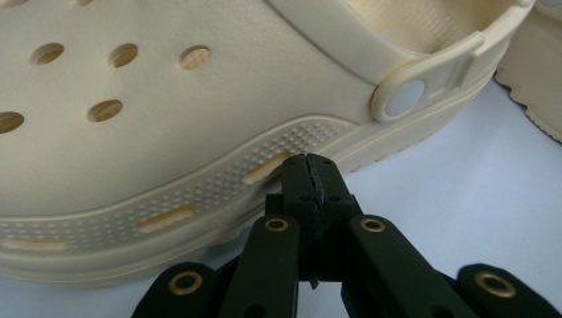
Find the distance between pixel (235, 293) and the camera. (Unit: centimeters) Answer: 5.1
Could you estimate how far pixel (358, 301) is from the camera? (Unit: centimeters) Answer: 6.8
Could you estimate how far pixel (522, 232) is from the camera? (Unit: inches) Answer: 5.6
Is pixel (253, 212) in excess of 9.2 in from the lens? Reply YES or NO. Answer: NO.
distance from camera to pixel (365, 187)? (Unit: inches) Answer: 5.7
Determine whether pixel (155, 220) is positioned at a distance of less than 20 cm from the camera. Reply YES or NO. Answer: YES.
